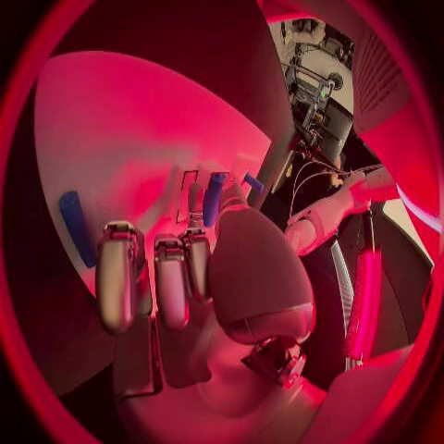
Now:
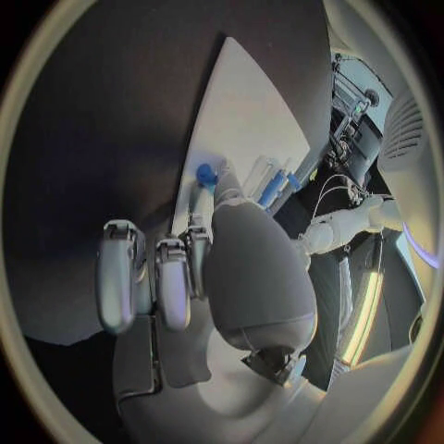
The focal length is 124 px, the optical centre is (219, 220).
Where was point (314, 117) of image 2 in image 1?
[262, 99]
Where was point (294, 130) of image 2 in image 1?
[229, 118]
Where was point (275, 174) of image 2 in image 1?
[208, 184]
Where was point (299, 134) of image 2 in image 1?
[242, 123]
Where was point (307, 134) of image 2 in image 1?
[258, 122]
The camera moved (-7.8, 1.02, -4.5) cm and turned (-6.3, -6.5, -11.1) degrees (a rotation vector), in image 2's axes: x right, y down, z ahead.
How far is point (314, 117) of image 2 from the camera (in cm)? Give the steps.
Match in image 1: (262, 99)
Lens distortion: too large to triangulate
Depth by eye ≈ 18.2 cm
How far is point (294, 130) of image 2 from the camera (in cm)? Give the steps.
Match in image 1: (229, 118)
Lens distortion: too large to triangulate
Depth by eye ≈ 16.6 cm
